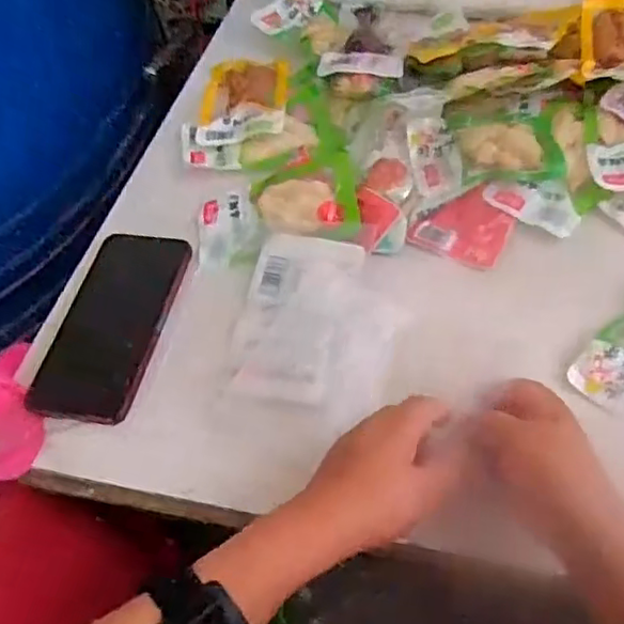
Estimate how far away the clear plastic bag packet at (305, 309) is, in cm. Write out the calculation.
Edges: (316, 238), (269, 399)
Actual span parallel to the image plane ≈ 12.8 cm
Span in pixels = √((316 − 269)² + (399 − 238)²) = 168 px
Focal length ≈ 650 px
Depth = focal length × actual span ÷ span in pixels = 650 × 12.8 ÷ 168 = 49.5 cm
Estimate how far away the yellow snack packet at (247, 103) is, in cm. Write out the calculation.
Edges: (201, 102), (286, 102)
Actual span parallel to the image plane ≈ 8.4 cm
Span in pixels = 286 − 201 = 85 px
Depth = focal length × actual span ÷ span in pixels = 650 × 8.4 ÷ 85 = 64.2 cm
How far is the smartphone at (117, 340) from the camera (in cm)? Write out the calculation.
Edges: (147, 236), (69, 419)
Actual span parallel to the image plane ≈ 15.4 cm
Span in pixels = √((147 − 69)² + (419 − 236)²) = 199 px
Depth = focal length × actual span ÷ span in pixels = 650 × 15.4 ÷ 199 = 50.3 cm
